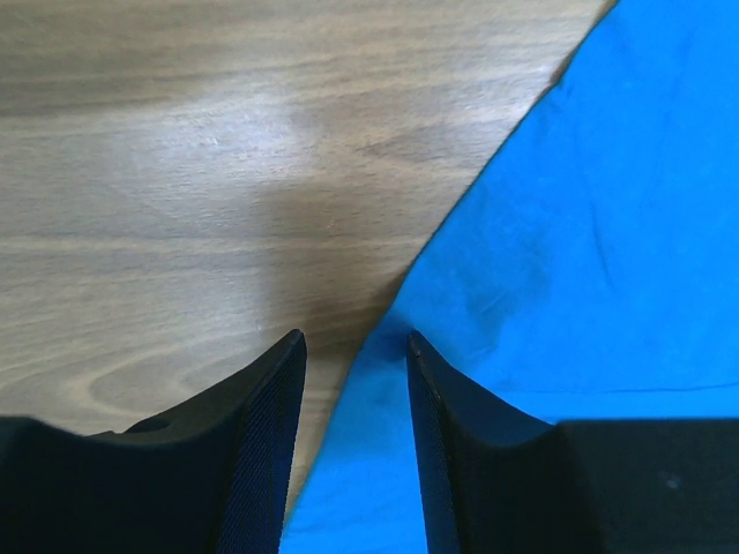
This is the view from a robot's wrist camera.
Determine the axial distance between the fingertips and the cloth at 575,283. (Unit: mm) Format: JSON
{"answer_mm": 19}
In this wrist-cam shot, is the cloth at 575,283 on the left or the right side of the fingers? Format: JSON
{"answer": "right"}
